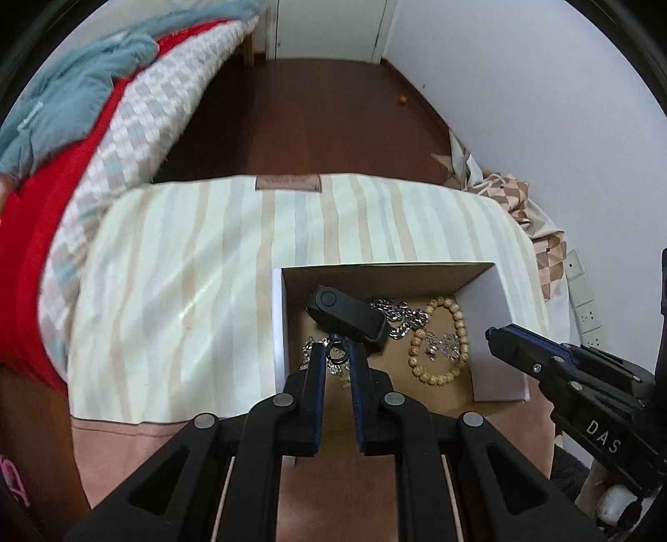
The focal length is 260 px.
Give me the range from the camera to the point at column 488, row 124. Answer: I'd say 79 centimeters.
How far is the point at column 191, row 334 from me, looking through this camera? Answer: Its depth is about 18 centimeters.
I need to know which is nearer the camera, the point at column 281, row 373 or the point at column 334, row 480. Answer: That would be the point at column 281, row 373.
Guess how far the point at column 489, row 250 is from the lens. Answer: It's about 27 centimeters away.
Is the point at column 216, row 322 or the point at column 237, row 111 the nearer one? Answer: Should be the point at column 216, row 322.
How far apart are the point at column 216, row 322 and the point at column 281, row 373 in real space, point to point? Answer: My estimate is 9 centimeters.
